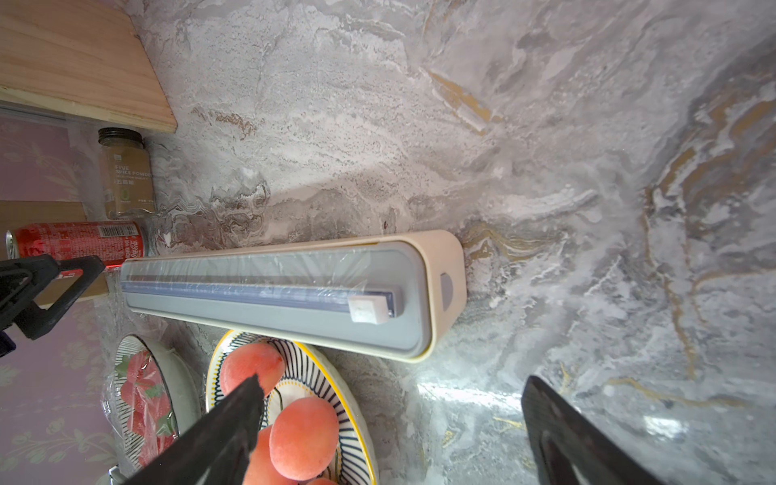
<question>Horizontally in the image, is the striped plate at x=311, y=378 on the left or the right of the spice jar?</question>
<answer>right</answer>
<question>What vertical direction in the picture is the striped plate at x=311, y=378 from the spice jar, up or down?</question>
<answer>down</answer>
<question>Is 200 mm forward too far, in the sense that the gripper's fingertips would go past the spice jar?</question>
<answer>nope</answer>
